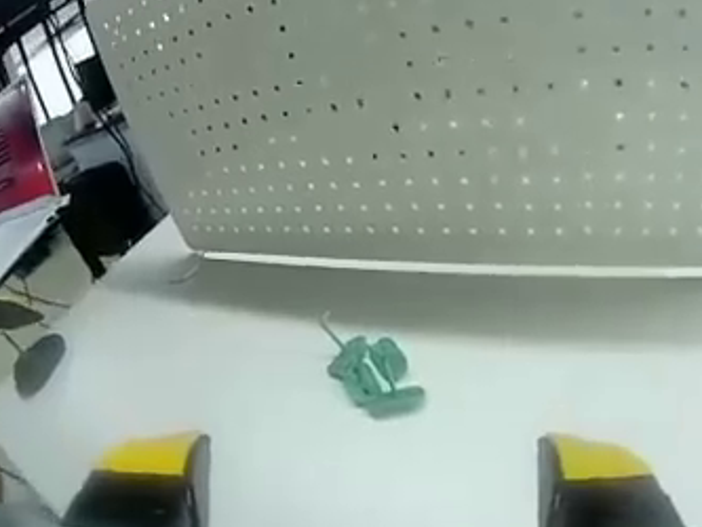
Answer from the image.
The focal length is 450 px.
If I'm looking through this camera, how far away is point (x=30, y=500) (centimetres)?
The depth is 31.3 cm.
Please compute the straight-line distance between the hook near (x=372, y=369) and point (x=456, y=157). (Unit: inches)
It's about 7.3 in.
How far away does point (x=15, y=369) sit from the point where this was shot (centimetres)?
Close to 50.5 cm.
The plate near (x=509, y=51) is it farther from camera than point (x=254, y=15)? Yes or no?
No
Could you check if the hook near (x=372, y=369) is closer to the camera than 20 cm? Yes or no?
No
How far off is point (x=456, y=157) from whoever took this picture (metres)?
Approximately 0.349 m.
